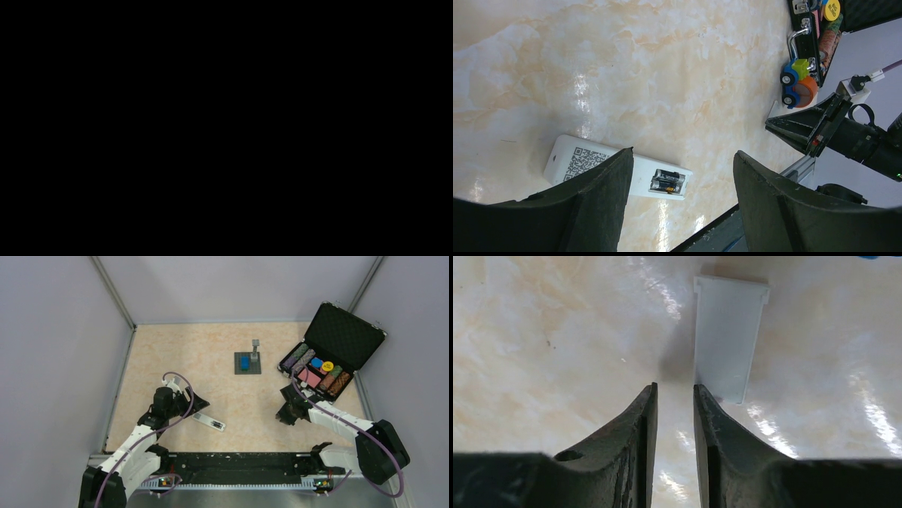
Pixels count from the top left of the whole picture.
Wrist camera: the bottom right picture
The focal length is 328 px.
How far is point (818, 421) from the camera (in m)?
0.14
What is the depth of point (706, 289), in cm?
12.1
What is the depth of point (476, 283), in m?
0.15
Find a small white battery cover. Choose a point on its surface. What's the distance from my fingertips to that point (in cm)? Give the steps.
Where the fingertips would meet: pixel (675, 390), depth ≈ 14.9 cm
Small white battery cover: pixel (727, 335), depth ≈ 12.9 cm
Forward = object depth - fingertip depth = 12.9 - 14.9 = -2.0 cm
Right of the fingertips ≈ 2.1 cm
Down from the fingertips ≈ -2.4 cm
Total distance = √(forward² + right² + down²) = √((-2.0)² + 2.1² + (-2.4)²) = 3.8 cm
